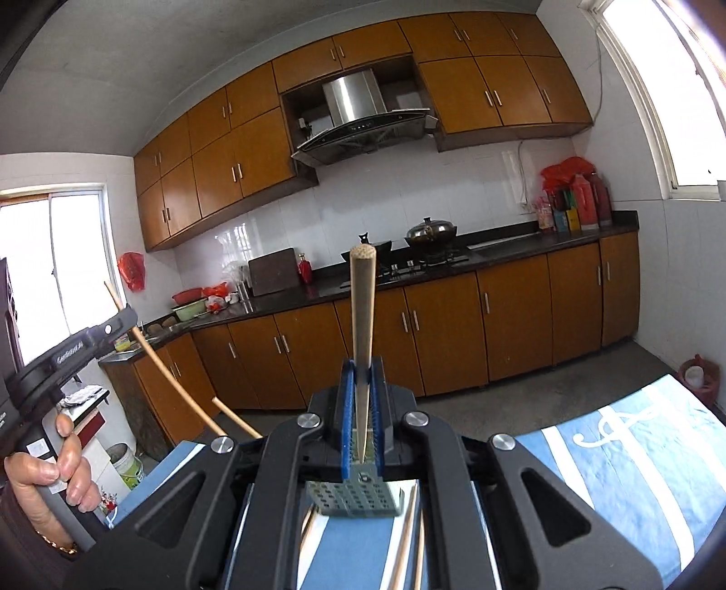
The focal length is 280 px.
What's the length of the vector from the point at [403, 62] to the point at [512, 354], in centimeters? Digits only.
191.6
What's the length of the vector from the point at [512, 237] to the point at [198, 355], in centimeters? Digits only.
239.8
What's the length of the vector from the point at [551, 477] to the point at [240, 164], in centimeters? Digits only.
200.0
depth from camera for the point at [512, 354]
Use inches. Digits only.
54.2
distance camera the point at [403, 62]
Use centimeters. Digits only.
133.3
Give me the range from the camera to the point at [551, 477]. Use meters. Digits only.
0.048
